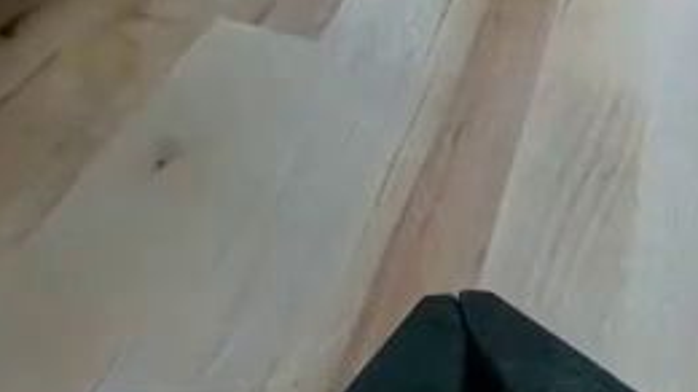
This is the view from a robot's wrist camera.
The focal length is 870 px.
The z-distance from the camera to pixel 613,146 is 314 mm.
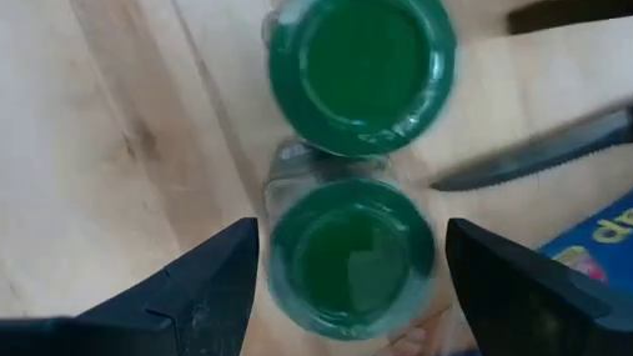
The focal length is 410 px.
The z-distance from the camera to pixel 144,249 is 215 mm.
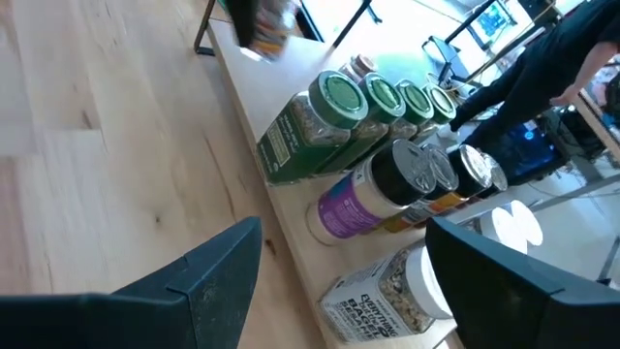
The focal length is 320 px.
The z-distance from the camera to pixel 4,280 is 194 mm.
